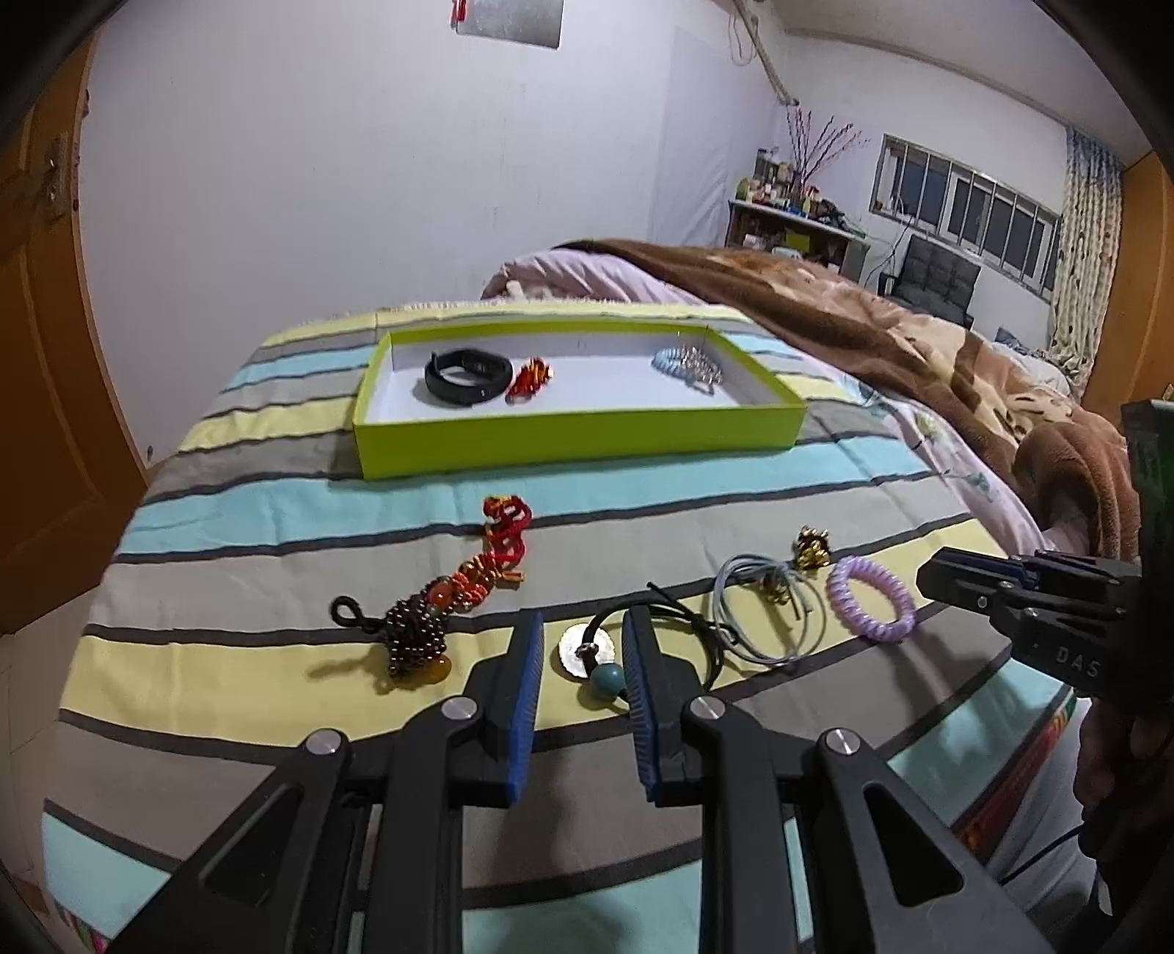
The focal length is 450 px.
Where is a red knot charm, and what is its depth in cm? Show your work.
Location: (530, 379)
Endpoints: (506, 400), (547, 363)
Size in pixels = √((547 - 506)² + (400 - 363)²) = 55 px
True size ≈ 3.9 cm
Distance = focal length · true size / size in pixels = 450 · 3.9 / 55 = 31.9 cm
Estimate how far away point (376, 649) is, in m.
0.154
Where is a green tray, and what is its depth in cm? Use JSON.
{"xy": [580, 434], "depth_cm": 23.9}
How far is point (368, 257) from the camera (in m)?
1.053
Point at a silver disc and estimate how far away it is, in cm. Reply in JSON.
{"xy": [580, 650], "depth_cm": 15.9}
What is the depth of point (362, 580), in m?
0.178
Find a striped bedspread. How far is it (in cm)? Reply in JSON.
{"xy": [309, 514], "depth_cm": 20.1}
